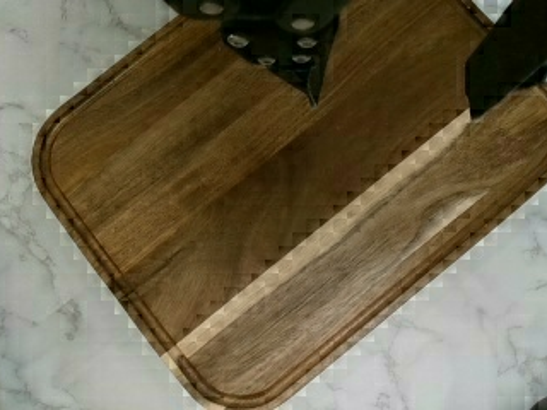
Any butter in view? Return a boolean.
False

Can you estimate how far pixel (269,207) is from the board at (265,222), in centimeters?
~1.3cm.

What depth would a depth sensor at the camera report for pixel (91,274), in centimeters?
~45.3cm.

